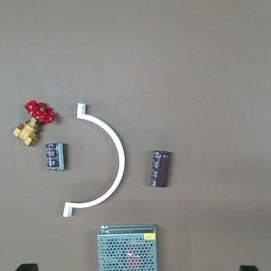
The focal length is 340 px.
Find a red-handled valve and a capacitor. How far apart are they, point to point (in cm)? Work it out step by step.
Red-handled valve: at (34, 122), depth ≈ 57.4 cm
Capacitor: at (159, 169), depth ≈ 57.4 cm
Offset across the image ≈ 22.7 cm
Depth offset = 57.4 - 57.4 = 0.0 cm
Total distance = √(offset across the image² + depth offset²) = √(22.7² + 0.0²) = 22.7 cm
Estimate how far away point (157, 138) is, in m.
0.599
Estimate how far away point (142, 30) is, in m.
0.588
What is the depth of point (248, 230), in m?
0.607
